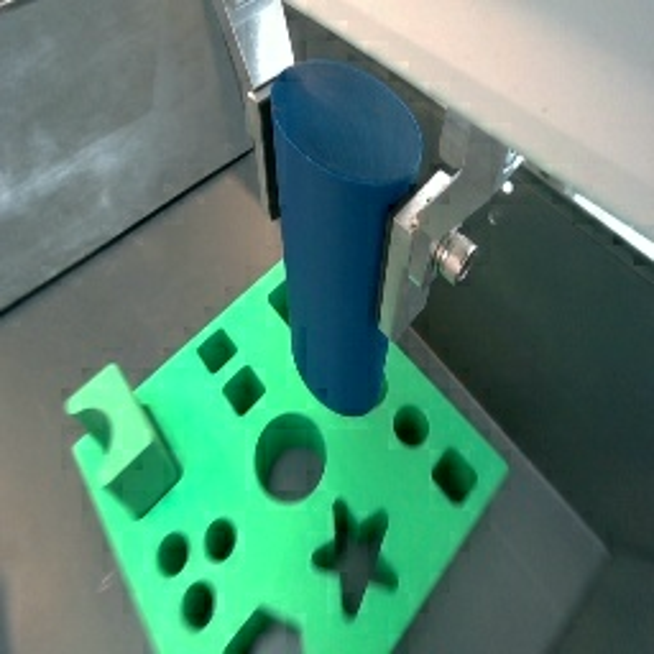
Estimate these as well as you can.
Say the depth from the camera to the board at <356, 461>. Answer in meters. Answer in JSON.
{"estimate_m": 0.289}
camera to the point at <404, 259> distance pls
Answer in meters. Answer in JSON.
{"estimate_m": 0.114}
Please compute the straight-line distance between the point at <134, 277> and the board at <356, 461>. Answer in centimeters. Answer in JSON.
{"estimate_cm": 30.5}
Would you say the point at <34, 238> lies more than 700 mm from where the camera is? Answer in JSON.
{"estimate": false}
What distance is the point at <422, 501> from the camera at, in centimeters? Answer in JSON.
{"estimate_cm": 27.4}
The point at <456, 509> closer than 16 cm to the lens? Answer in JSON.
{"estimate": false}
